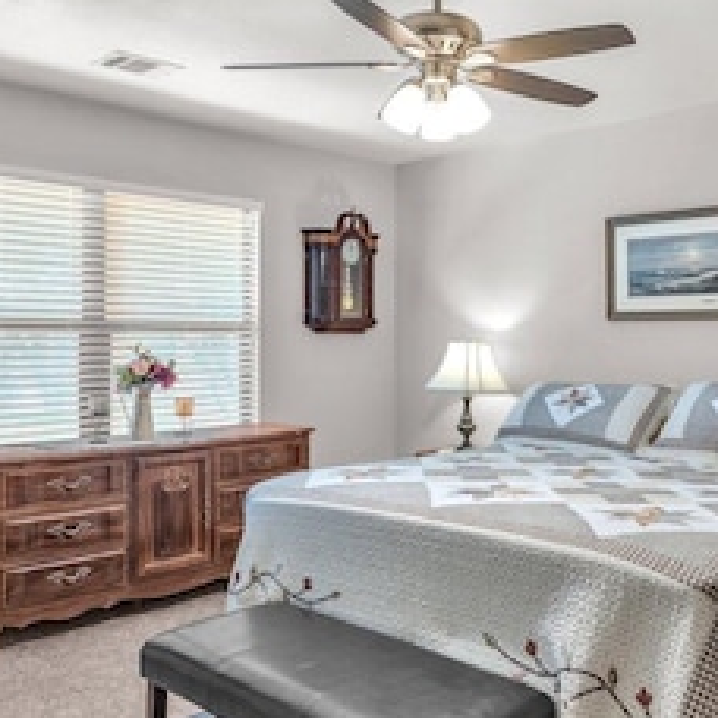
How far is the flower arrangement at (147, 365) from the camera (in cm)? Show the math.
Edges: (115, 369), (177, 369)
Real size ≈ 29.5 cm
Size in pixels = 177 - 115 = 62 px
Focal length ≈ 850 px
Distance = focal length · real size / size in pixels = 850 · 29.5 / 62 = 404.4 cm
